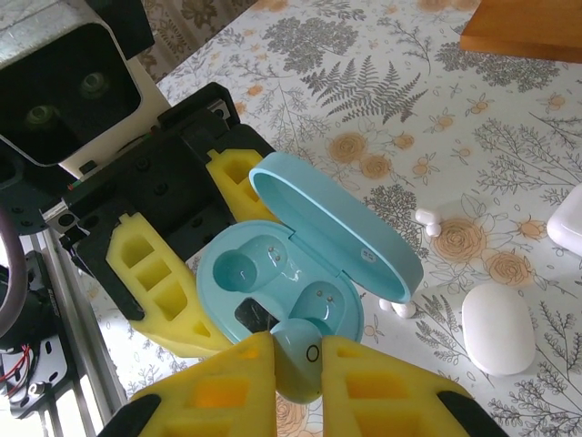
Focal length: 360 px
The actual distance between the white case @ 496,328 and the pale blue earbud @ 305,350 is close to 196 millimeters.
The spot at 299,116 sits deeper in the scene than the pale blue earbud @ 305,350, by 338 millimeters.
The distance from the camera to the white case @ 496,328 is 229 millimeters.
